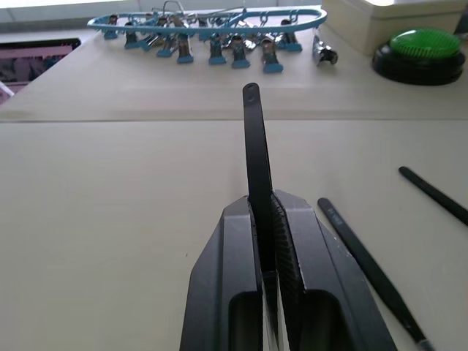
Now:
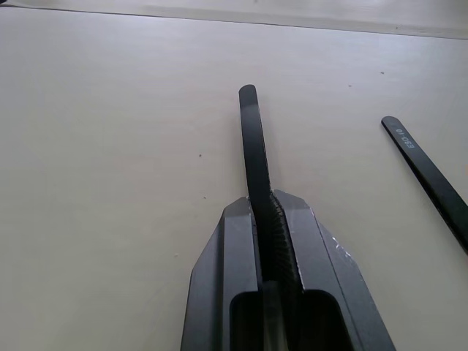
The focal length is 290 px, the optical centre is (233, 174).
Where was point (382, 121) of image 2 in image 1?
[318, 202]
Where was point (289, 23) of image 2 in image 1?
hidden
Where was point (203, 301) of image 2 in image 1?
on the gripper
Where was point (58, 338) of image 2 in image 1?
out of view
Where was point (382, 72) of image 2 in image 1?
[315, 160]
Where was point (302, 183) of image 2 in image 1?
hidden
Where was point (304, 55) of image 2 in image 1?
hidden
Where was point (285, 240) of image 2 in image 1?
on the gripper
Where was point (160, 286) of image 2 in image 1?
out of view
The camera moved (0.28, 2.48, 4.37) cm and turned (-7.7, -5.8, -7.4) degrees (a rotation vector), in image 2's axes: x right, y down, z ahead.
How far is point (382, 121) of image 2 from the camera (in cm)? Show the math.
In image 1: (318, 202)
Lens distortion: small
Without the rotation = (318, 202) rotated by (7.7, 5.8, 7.4) degrees = (348, 176)
Disparity in y = 176 − 121 = 55 px
Pixels from centre = 176 − 174 = 2 px
Depth = (focal length × move down − pixels from centre × move ahead) / disparity = (290 × 2.48 − 2 × 4.37) / 55 = (719.2 − 8.74) / 55 = 710.46 / 55 = 12.9 cm
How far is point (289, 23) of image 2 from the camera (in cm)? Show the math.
In image 1: hidden, so can't triangulate
Estimated depth ≈ 18.2 cm
